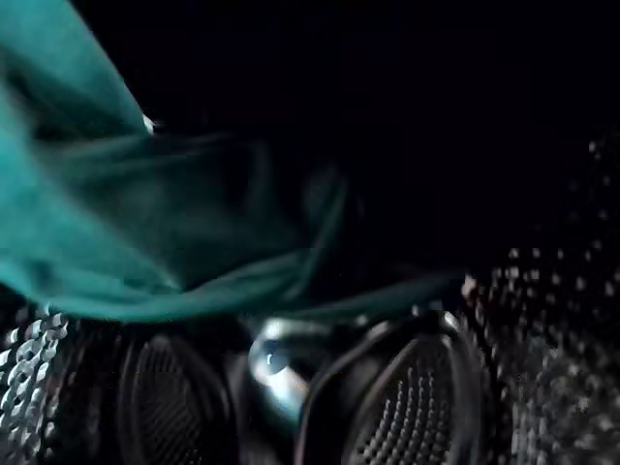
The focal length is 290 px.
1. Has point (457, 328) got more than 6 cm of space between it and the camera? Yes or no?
yes
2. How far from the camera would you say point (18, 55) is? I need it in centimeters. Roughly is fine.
7 cm
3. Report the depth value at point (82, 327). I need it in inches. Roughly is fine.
3 in
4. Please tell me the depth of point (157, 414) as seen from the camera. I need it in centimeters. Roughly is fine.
7 cm
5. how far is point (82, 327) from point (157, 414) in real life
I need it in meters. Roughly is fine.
0.03 m
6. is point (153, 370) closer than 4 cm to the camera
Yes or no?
no
